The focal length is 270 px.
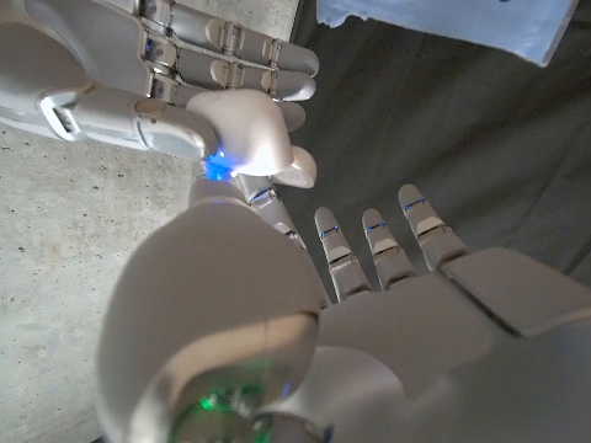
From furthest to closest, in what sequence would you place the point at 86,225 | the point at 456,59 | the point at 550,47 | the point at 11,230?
the point at 86,225, the point at 11,230, the point at 456,59, the point at 550,47

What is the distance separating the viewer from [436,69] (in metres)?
0.468

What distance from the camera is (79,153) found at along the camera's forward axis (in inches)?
26.06

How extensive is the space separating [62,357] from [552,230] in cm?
122.2

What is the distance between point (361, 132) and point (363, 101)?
0.059m

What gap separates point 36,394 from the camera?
2.877 ft

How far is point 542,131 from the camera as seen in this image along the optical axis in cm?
37.0

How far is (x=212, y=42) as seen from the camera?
0.605 feet

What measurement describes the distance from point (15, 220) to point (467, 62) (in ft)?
3.056

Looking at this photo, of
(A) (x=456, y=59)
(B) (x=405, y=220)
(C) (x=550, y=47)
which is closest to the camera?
(C) (x=550, y=47)

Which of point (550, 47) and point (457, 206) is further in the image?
point (457, 206)

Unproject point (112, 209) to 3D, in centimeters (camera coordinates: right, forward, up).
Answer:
(-45.8, 76.1, 2.6)

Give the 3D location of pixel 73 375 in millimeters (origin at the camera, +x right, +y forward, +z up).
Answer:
(-677, 926, -440)

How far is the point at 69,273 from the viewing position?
2.533 ft

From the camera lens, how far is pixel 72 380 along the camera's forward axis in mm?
932

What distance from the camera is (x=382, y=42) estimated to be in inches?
21.22

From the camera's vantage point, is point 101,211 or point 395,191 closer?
point 395,191

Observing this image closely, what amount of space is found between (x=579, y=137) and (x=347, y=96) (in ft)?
1.376

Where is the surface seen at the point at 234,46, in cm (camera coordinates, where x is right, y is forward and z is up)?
(-3.8, 18.8, 10.5)

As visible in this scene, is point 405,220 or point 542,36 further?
point 405,220

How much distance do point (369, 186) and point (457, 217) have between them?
19.7 centimetres

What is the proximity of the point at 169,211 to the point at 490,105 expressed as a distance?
2.705 feet

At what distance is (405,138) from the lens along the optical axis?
0.531 m
